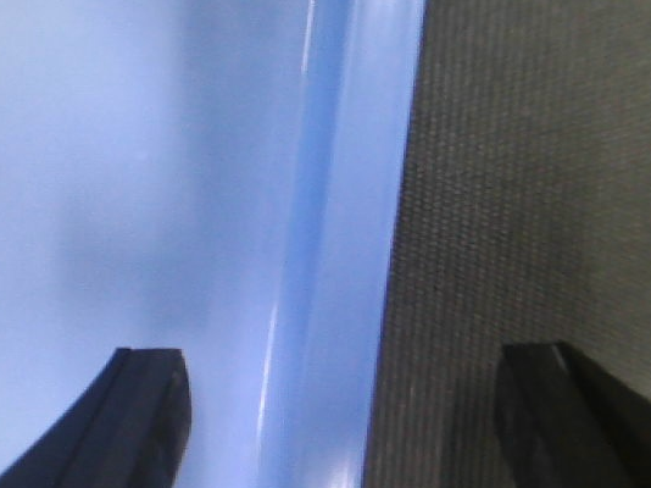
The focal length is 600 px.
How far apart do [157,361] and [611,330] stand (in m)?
0.103

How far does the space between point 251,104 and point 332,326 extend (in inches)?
2.05

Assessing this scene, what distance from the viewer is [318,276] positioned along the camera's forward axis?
11.7 centimetres

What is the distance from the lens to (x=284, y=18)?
13.0 centimetres

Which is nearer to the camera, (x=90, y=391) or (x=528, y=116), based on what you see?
(x=90, y=391)

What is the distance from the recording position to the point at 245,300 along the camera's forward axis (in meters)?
0.136

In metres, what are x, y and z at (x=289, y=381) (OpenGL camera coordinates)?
(-0.009, -0.034, -0.150)

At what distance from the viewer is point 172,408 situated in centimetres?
10.5

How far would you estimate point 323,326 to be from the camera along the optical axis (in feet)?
0.387

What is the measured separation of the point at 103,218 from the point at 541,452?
98 millimetres

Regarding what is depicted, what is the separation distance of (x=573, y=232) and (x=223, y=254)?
0.083 m

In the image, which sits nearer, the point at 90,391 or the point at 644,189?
the point at 90,391

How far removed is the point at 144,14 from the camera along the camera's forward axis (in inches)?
5.05

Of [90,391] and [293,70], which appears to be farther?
[293,70]

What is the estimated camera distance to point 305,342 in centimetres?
11.8

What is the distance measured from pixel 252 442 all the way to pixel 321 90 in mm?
87

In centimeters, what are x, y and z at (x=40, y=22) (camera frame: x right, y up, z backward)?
(-6.0, 4.7, -12.9)

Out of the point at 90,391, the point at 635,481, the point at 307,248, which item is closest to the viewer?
the point at 635,481

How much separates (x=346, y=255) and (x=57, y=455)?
5.8cm

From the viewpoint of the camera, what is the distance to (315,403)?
11.9cm

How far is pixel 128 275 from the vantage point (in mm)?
135

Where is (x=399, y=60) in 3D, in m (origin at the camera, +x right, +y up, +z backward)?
(0.014, 0.034, -0.111)

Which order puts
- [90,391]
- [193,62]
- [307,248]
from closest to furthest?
[90,391] < [193,62] < [307,248]
